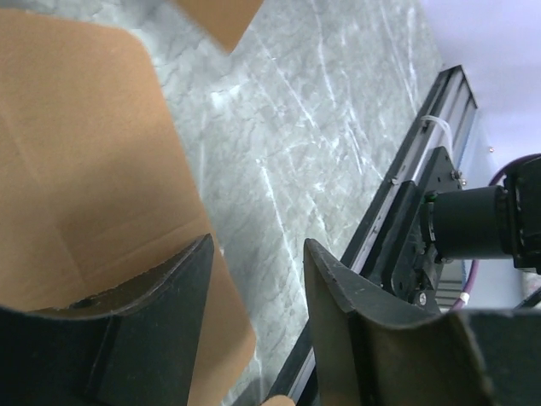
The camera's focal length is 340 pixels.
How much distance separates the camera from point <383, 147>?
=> 29.1 cm.
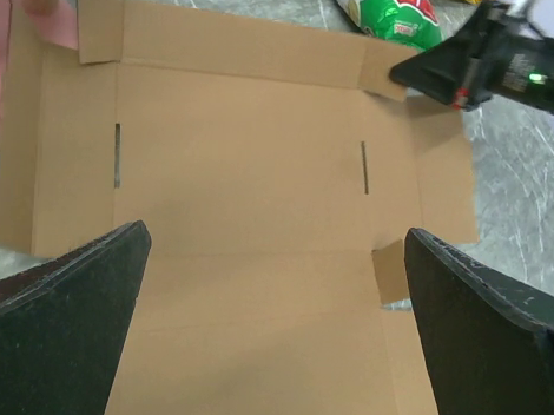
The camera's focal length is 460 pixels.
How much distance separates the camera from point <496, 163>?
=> 65.2 cm.
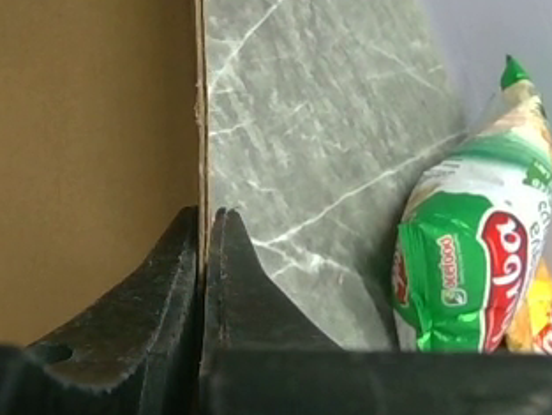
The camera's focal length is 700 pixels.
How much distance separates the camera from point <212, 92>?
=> 42.2 cm.
